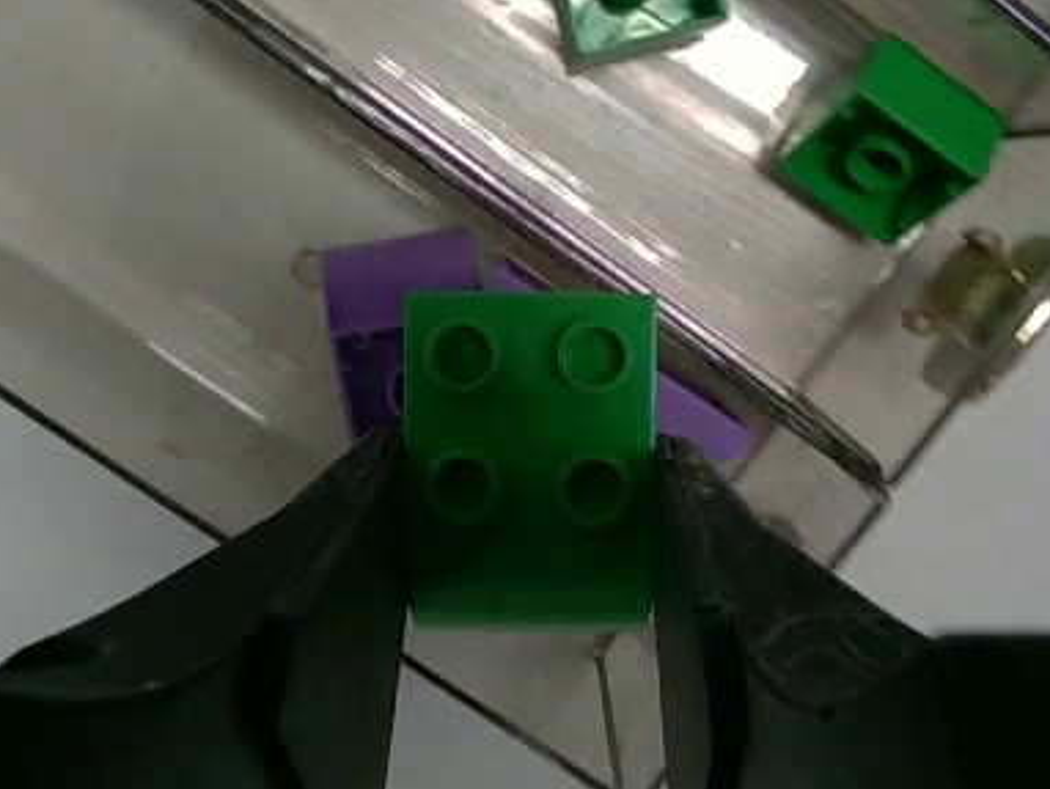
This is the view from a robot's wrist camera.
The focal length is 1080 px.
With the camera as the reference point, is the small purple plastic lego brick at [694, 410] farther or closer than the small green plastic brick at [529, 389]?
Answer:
Farther
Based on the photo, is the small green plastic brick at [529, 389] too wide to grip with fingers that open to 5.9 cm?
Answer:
No
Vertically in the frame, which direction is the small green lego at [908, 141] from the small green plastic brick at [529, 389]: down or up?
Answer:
Up
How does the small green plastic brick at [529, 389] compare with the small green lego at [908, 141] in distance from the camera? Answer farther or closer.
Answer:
Closer
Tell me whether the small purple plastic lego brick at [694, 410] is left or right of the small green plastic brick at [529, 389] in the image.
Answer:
Right
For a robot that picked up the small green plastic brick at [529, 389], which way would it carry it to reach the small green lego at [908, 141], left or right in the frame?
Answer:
Right
